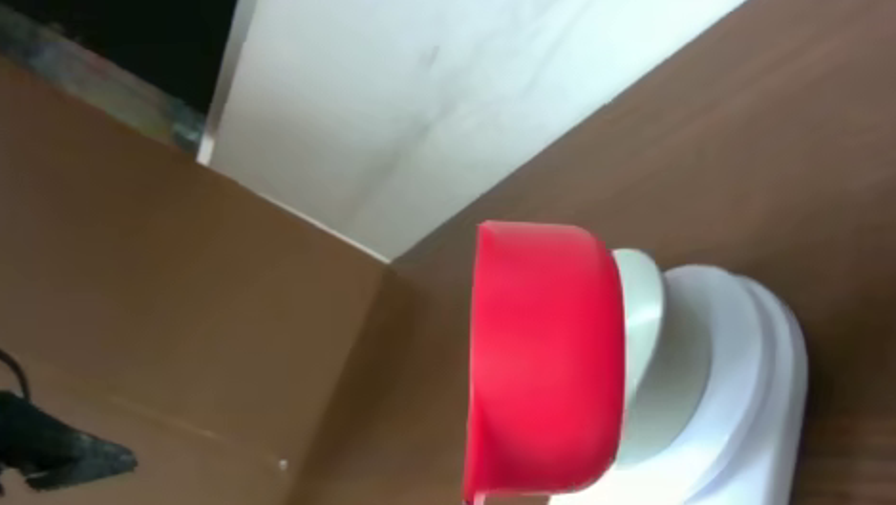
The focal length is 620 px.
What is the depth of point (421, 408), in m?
0.700
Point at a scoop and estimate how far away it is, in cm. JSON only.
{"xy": [545, 417], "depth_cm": 10.5}
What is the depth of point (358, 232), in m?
1.105
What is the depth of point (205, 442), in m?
0.964
